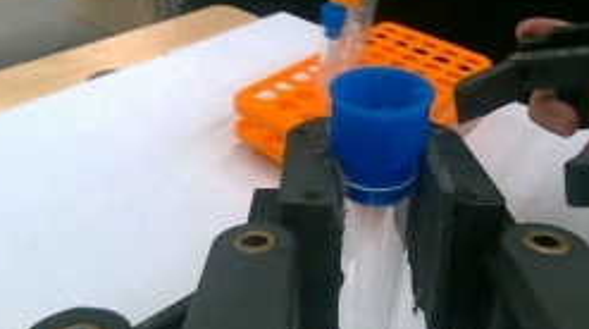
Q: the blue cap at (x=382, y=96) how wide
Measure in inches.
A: 0.7in.
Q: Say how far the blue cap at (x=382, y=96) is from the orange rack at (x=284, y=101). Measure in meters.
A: 0.285m.
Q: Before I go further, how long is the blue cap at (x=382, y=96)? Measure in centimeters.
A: 2.7cm.
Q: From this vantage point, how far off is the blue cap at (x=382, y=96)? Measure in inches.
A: 4.0in.
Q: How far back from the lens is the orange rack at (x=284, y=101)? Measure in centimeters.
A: 38.4cm.
